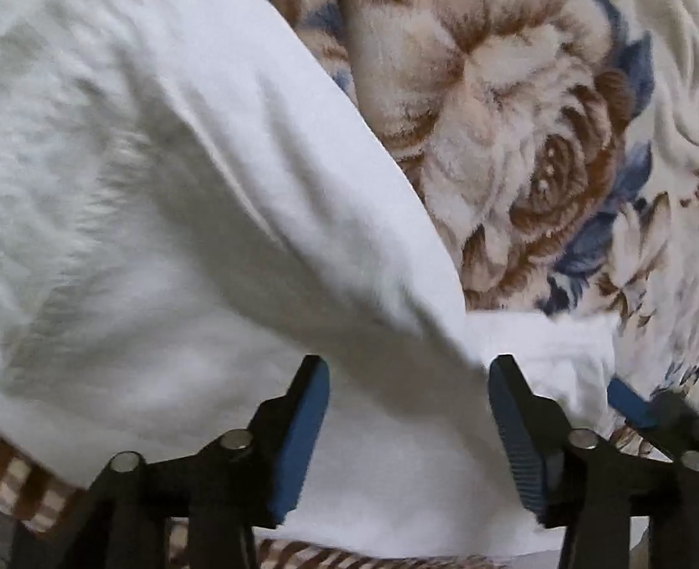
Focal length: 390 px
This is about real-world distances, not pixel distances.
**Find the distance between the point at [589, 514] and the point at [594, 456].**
Close to 1.7 cm.

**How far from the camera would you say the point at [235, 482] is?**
About 7.1 cm from the camera.

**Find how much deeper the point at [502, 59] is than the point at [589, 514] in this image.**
Approximately 7.9 cm.

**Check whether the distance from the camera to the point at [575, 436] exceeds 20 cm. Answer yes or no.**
no

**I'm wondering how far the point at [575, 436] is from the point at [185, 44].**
They're about 13.3 cm apart.

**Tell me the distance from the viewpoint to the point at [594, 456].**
Maybe 6.5 cm.

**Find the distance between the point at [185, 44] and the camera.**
8.0 cm from the camera.

